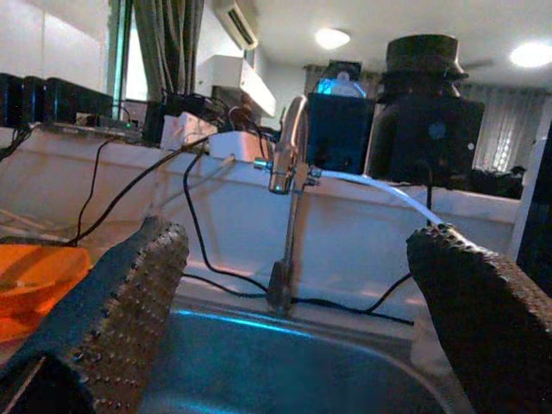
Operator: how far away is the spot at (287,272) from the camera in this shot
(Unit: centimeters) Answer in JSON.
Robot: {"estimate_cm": 53.9}
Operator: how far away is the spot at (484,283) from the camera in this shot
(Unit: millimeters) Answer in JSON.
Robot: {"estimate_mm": 72}
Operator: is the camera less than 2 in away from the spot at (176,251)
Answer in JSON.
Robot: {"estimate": false}
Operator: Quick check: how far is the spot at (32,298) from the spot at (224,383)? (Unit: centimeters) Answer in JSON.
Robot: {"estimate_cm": 29.4}
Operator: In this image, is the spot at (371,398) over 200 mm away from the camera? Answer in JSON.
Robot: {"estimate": true}
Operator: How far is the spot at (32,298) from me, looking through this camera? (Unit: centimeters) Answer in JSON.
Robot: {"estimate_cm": 45.0}
